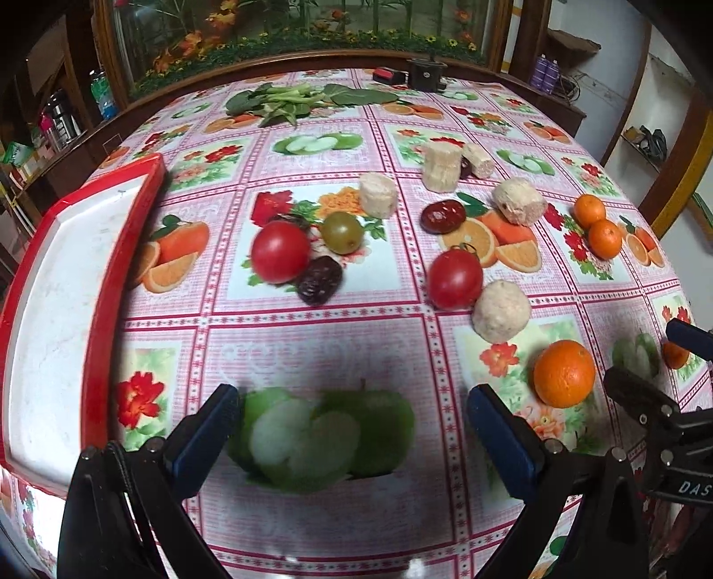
<question>What's the depth to the spot at x=198, y=201 (centimetres)?</question>
<answer>About 18.8 cm</answer>
<question>Need to know if the spot at x=136, y=260 is further from the camera than the spot at x=460, y=451. Reply YES or NO.</question>
<answer>YES</answer>
<question>Measure the straight-line distance from the spot at x=460, y=451 to the spot at x=403, y=82. Use centimetres.</question>
<answer>About 55.4 cm</answer>
<question>distance camera the spot at x=364, y=481
Use centimetres.</question>
<answer>About 9.8 cm</answer>
<question>does the spot at x=296, y=417 sit further than 20 cm away from the lens
Reply YES or NO.</question>
<answer>NO</answer>
<question>Estimate the camera's range to the spot at x=464, y=278. Use centimetres.</question>
<answer>About 12.1 cm</answer>
<question>Find the distance between the spot at x=403, y=82 and the camera. Use centimetres.</question>
<answer>About 37.4 cm</answer>
<question>Measure how far the spot at x=296, y=417 and the spot at x=136, y=260 are from each other. Use centimetres.</question>
<answer>About 16.9 cm</answer>
